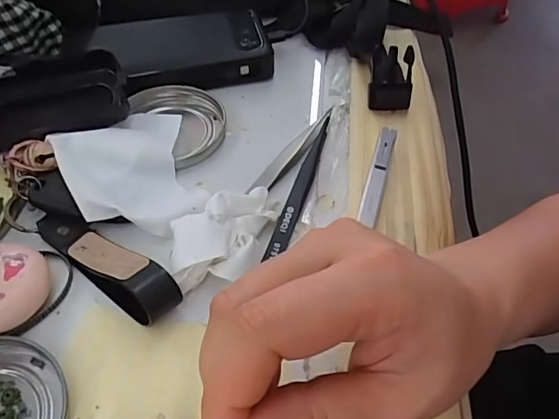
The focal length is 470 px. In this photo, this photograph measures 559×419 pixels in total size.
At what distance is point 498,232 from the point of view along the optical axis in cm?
28.9

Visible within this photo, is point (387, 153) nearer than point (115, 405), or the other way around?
point (115, 405)

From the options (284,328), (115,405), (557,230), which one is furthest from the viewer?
(557,230)

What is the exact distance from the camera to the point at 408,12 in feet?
1.371

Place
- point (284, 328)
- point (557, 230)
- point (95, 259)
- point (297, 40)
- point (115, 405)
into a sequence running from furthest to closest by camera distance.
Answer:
1. point (297, 40)
2. point (557, 230)
3. point (95, 259)
4. point (115, 405)
5. point (284, 328)

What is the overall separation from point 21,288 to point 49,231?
0.164 feet

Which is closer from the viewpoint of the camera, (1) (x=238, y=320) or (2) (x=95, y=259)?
(1) (x=238, y=320)

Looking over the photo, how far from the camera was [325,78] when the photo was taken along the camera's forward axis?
0.378 metres

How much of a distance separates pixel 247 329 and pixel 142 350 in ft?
0.410

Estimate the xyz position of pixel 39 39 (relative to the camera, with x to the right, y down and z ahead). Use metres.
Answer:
(-0.182, -0.128, 0.356)

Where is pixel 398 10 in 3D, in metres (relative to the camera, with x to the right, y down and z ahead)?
(0.103, -0.173, 0.408)

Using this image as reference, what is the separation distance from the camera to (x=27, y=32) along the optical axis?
340 millimetres

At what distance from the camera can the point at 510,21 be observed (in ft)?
6.396

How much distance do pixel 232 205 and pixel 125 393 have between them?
0.363ft

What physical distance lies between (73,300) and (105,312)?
2.0cm

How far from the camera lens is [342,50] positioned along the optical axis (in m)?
0.399

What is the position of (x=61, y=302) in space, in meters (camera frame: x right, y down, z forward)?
(-0.114, 0.049, 0.247)

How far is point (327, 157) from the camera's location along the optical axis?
316 millimetres

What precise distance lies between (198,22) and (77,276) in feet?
0.752

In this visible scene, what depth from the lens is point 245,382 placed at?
4.98 inches

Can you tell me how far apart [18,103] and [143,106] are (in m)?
0.083

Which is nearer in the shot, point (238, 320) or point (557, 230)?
point (238, 320)

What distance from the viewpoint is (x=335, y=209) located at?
11.35 inches
